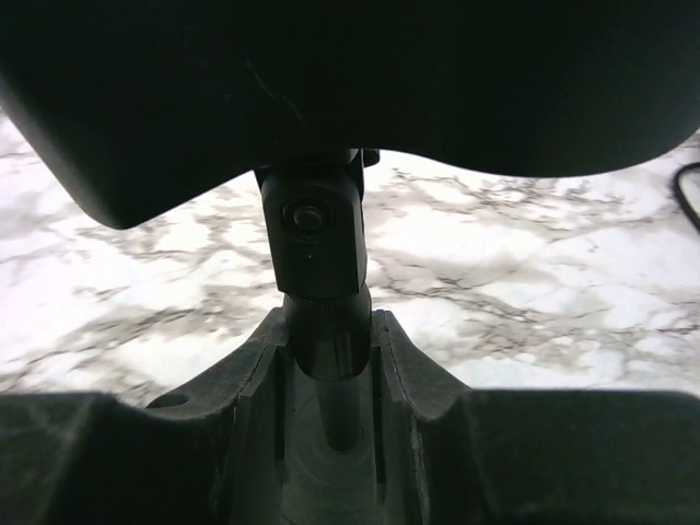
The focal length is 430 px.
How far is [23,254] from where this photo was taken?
0.995ft

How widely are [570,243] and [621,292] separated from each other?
0.169ft

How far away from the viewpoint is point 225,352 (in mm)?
264

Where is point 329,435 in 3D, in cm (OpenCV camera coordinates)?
(-1.1, 7.7, 19.4)

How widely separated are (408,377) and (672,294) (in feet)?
1.02

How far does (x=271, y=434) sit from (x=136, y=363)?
20.4cm

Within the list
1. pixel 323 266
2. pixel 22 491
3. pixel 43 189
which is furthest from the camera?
pixel 43 189

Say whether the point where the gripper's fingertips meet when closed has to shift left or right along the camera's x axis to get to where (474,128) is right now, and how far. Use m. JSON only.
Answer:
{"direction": "right", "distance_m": 0.020}

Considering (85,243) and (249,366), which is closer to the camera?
(249,366)

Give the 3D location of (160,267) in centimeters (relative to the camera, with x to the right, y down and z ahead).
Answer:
(-13.6, 0.2, 30.2)

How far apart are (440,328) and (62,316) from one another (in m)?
0.24

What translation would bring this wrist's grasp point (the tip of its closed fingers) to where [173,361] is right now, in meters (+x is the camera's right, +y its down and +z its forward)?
(-0.103, 0.039, 0.110)

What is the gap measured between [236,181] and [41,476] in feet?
1.14

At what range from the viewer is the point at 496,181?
0.37 m

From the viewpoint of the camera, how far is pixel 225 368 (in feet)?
0.30

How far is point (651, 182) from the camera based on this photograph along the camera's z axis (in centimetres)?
38.2

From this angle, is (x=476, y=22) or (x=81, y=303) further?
(x=81, y=303)

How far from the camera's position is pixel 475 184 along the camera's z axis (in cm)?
37.0

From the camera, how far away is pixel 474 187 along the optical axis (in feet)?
1.20

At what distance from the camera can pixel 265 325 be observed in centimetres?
12.4

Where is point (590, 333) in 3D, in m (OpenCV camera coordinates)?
(0.158, 0.045, 0.283)

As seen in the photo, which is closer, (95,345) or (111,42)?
(111,42)

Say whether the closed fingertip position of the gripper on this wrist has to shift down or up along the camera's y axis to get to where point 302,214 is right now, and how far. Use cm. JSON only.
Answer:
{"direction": "up", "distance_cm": 2.9}

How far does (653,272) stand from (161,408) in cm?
35.7

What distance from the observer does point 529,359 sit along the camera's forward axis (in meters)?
0.27

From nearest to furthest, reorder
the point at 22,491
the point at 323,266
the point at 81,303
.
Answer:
1. the point at 22,491
2. the point at 323,266
3. the point at 81,303

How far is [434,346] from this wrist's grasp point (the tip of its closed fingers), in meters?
0.14
